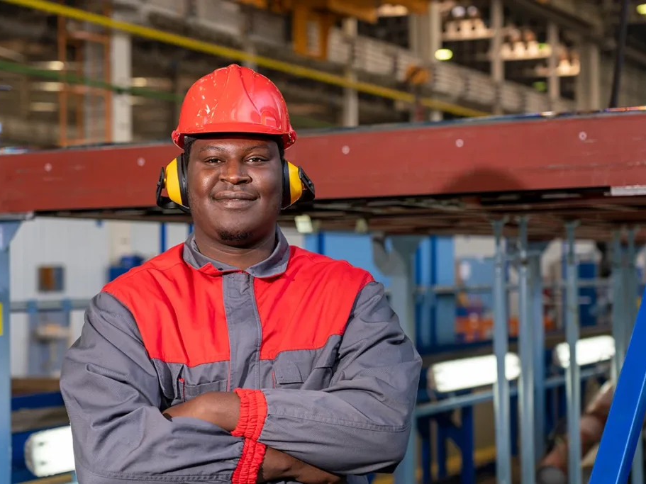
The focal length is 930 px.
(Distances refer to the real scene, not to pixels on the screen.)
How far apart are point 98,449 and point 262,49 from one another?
43.4 feet

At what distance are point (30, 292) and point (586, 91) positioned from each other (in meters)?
15.7

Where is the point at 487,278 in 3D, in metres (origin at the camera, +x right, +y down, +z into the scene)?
(2.95, 0.65, 16.68)

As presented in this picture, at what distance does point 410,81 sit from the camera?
56.6ft

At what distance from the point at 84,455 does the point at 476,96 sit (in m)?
19.0

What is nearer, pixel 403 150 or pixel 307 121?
pixel 403 150

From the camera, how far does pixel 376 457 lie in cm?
180

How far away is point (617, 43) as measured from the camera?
12.8 ft

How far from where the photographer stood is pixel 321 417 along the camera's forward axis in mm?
1768

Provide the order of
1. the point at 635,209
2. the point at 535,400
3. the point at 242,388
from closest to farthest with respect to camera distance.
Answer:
the point at 242,388 → the point at 635,209 → the point at 535,400

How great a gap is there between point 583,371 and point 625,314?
12.2 feet

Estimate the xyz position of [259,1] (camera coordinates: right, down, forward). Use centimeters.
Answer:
(-84, -320, 1239)

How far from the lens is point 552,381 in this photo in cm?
861

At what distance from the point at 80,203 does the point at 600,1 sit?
18978 mm

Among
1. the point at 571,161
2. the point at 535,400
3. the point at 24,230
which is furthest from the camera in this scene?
the point at 24,230

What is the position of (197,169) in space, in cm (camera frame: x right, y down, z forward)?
(-26, -15, 196)

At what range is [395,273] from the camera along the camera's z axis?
17.9 feet

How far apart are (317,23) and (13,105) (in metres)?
6.02

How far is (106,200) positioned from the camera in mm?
3167

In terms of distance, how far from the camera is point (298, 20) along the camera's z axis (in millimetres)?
14067

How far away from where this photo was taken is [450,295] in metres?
9.61

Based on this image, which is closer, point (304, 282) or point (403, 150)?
point (304, 282)

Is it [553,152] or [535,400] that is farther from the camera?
[535,400]
